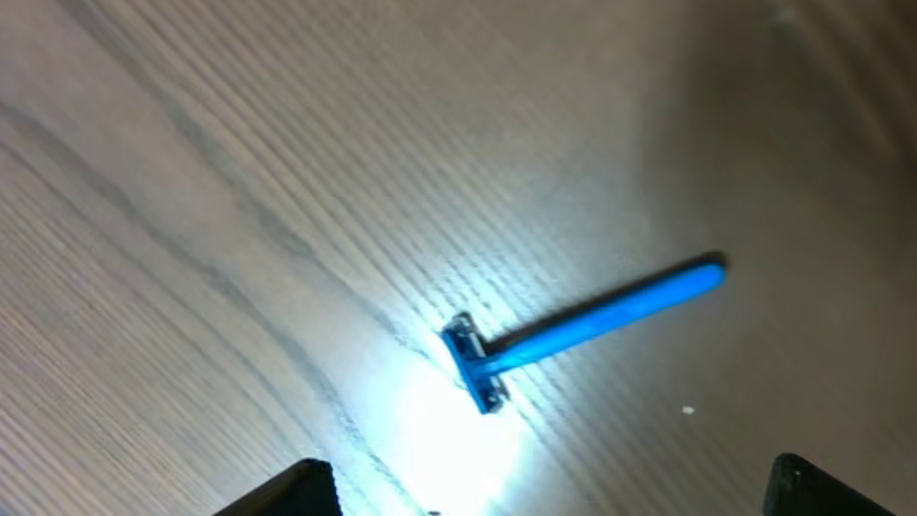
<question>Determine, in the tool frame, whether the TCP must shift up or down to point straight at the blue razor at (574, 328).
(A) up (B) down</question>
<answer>B</answer>
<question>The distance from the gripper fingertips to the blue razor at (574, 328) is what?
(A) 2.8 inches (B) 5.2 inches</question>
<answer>B</answer>
